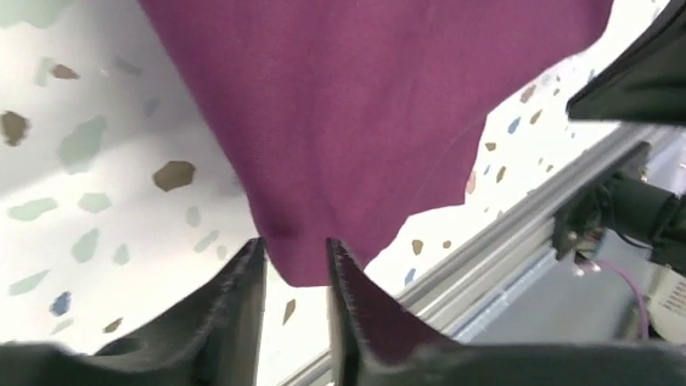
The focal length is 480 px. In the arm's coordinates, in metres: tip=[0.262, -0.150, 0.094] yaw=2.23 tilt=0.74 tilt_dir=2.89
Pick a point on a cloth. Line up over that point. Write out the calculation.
Cloth: pixel (346, 17)
Going straight down, the gripper lands at: (260, 214)
Offset right in the picture ≈ 0.043 m
Offset up in the picture ≈ 0.062 m
Picture right, in the arm's axes = (cos(yaw), sin(yaw)) = (cos(2.23), sin(2.23)) = (-0.612, 0.790)
Picture up, in the arm's axes = (-sin(yaw), cos(yaw)) = (-0.790, -0.612)
Move = offset right × picture right + offset up × picture up = 0.043 × (-0.612, 0.790) + 0.062 × (-0.790, -0.612) = (-0.075, -0.004) m
Target = tip + move = (0.262, -0.150) + (-0.075, -0.004) = (0.187, -0.154) m
Length of the move = √((-0.075)² + (-0.004)²) = 0.075 m
Lined up already (within 0.02 m)? 0.075 ≥ 0.02, so no
